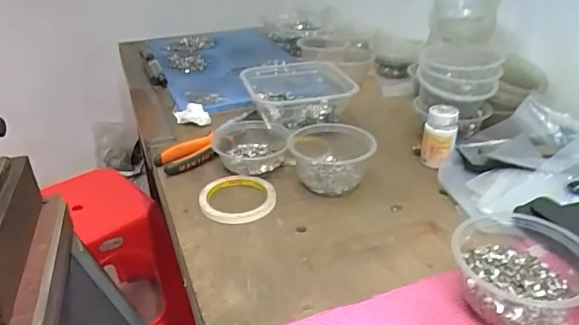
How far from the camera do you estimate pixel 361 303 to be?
42.9cm

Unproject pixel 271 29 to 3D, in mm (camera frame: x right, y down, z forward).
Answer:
(-50, -370, 1261)

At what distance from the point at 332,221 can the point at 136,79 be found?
0.632 m

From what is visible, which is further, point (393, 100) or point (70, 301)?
point (393, 100)

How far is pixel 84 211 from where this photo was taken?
1020 mm

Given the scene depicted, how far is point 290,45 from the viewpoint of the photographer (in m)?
1.114

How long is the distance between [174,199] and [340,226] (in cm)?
22.1

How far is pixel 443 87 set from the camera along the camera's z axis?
2.130 ft

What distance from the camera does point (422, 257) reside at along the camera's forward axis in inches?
19.38

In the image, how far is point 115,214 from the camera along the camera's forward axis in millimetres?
1026

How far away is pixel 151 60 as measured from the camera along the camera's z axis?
1024 mm

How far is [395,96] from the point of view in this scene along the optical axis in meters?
0.888

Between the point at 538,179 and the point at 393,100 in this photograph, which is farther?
the point at 393,100

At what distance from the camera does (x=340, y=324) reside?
0.406 meters

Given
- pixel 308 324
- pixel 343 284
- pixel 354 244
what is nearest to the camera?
pixel 308 324

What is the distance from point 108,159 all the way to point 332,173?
1299 mm

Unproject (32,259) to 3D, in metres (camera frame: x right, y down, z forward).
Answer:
(-0.311, 0.117, 0.551)

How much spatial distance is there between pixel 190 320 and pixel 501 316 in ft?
2.864

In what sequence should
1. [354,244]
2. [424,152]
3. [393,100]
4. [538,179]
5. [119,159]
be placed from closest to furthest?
[354,244]
[538,179]
[424,152]
[393,100]
[119,159]

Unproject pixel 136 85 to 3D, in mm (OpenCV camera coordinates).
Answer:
(-325, -164, 968)

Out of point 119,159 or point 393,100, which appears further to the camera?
point 119,159

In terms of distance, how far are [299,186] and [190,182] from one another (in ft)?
0.498

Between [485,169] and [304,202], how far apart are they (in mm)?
256
